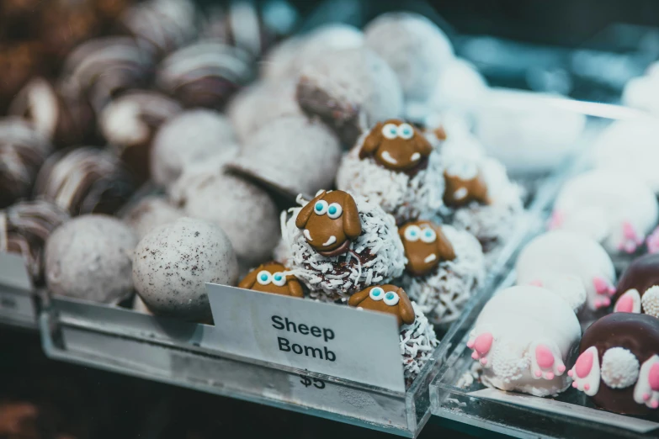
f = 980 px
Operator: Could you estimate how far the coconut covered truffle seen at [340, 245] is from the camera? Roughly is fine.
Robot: 0.34 m.
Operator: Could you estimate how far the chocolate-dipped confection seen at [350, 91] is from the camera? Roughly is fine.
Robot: 0.41 m.
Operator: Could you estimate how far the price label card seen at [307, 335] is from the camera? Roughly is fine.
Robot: 0.34 m.
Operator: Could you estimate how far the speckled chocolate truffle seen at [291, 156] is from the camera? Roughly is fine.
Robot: 0.40 m.
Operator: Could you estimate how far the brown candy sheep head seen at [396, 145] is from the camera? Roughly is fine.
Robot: 0.38 m.
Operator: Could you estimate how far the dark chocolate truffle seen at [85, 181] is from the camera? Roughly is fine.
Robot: 0.48 m.
